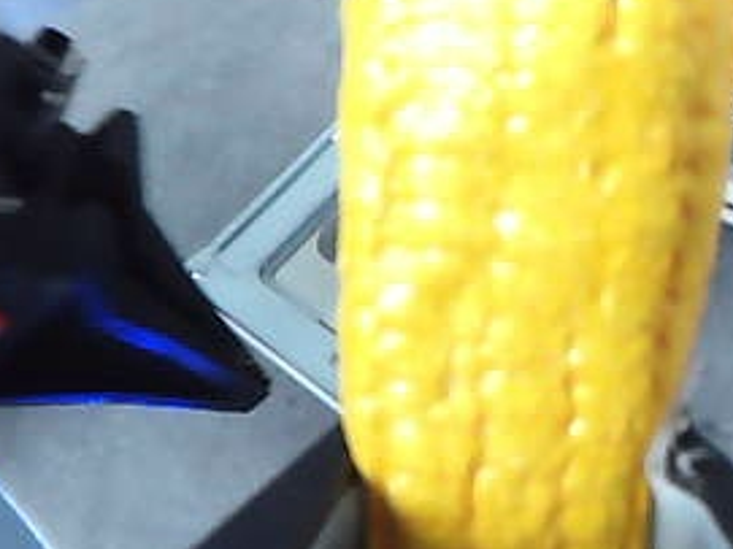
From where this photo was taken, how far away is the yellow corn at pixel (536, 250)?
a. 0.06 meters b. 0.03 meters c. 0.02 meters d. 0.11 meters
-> d.
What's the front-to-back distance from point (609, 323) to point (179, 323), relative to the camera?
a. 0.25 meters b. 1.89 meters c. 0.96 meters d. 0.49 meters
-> a.
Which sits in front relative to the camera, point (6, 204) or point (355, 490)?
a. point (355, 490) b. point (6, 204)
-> a.
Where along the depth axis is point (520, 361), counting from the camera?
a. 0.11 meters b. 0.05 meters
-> a.
